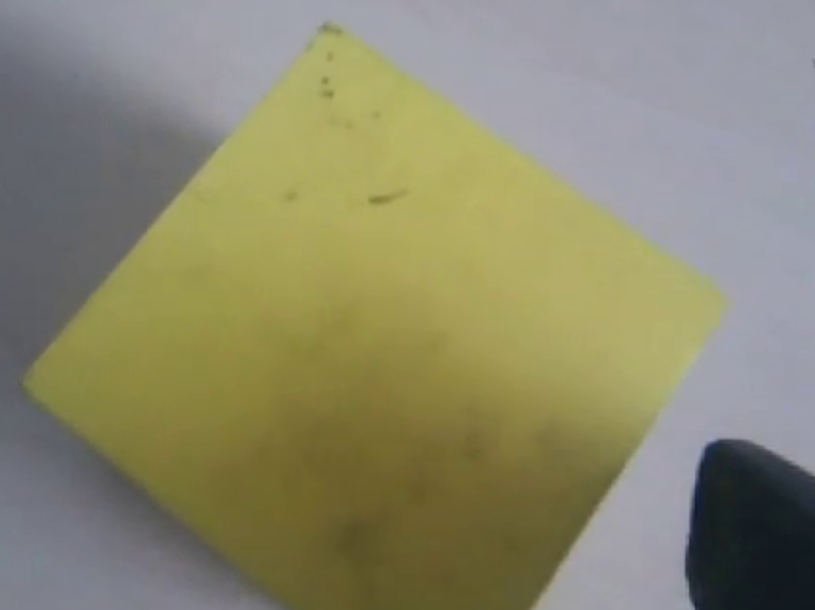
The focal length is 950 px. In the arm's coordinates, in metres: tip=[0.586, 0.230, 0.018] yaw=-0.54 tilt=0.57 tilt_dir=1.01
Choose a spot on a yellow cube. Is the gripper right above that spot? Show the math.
Yellow cube: at (380, 359)
Spot straight below the gripper: (310, 520)
Error right in the image ≈ 0.007 m
Error up in the image ≈ 0.018 m
Image right, in the arm's axes = (cos(yaw), sin(yaw)) = (cos(-0.54), sin(-0.54)) = (0.858, -0.514)
Image up, in the arm's axes = (-sin(yaw), cos(yaw)) = (0.514, 0.858)
Move = error right * image right + error up * image up = 0.007 * (0.858, -0.514) + 0.018 * (0.514, 0.858) = (0.015, 0.012) m
Goal = tip + move = (0.586, 0.230) + (0.015, 0.012) = (0.601, 0.242) m
Length of the move = sqrt(0.015^2 + 0.012^2) = 0.019 m
Lined up (within 0.02 m)? 0.019 < 0.02, so yes
